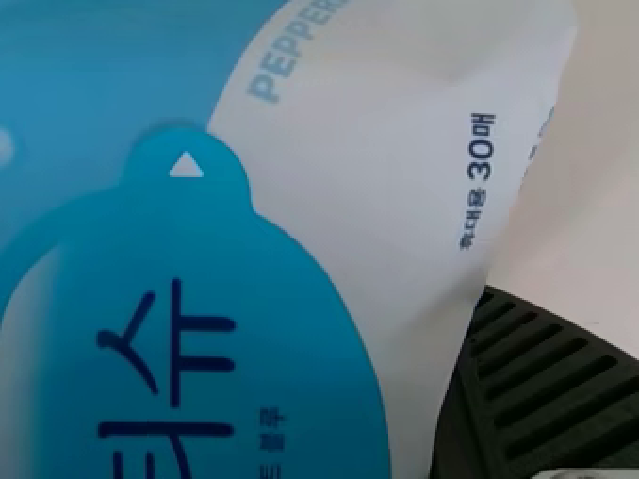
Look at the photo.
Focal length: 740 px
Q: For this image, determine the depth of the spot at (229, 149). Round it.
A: I'd say 7 centimetres.
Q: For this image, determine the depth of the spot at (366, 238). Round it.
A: I'd say 8 centimetres.
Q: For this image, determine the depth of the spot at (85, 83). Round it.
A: I'd say 7 centimetres.
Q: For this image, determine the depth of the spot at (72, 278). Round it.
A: I'd say 7 centimetres.
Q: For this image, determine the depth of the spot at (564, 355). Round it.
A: I'd say 10 centimetres.
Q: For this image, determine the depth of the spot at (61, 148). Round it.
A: I'd say 7 centimetres.
